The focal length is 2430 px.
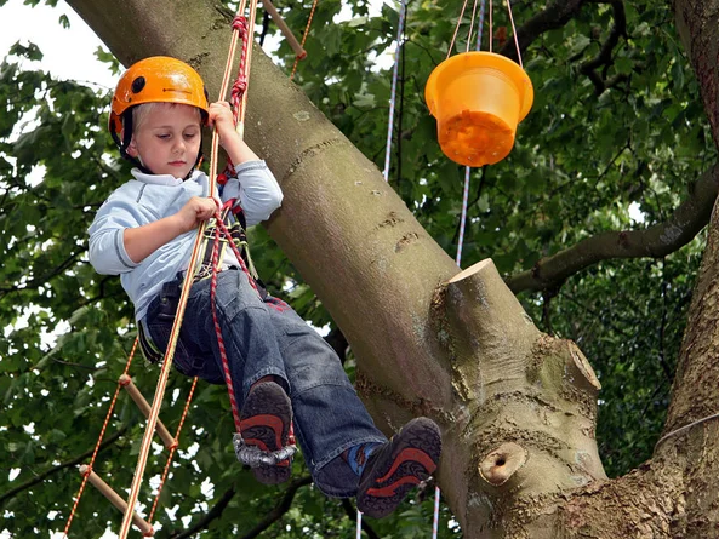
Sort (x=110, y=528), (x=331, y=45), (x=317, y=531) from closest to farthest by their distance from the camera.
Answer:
1. (x=331, y=45)
2. (x=110, y=528)
3. (x=317, y=531)

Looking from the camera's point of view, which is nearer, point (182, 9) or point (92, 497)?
point (182, 9)

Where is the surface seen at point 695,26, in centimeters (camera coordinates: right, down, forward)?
(91, -66, 662)

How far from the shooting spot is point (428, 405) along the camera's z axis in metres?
5.98

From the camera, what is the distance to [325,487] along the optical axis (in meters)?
6.19

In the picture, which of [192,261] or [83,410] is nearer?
[192,261]

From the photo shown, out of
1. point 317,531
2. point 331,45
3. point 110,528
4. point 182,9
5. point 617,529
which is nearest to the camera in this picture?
point 617,529

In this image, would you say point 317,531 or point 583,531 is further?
point 317,531

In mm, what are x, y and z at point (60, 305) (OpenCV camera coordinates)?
(-1801, 219, 14609)

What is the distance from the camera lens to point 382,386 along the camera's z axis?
6.22 metres

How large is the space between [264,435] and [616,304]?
1006cm

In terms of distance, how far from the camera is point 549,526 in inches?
209

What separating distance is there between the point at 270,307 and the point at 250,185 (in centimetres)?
38

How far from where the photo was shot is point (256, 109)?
22.2 feet

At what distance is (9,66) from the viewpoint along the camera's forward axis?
1370cm

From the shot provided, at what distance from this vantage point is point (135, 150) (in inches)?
271

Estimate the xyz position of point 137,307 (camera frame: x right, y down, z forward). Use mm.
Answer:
(-600, 102, 6570)

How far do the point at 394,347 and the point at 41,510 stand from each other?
8.55m

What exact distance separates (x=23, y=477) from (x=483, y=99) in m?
8.11

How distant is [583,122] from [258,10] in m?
2.23

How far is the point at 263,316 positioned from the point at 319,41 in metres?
6.51

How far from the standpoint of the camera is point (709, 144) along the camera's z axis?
48.1 ft

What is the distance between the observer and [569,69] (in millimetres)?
12969
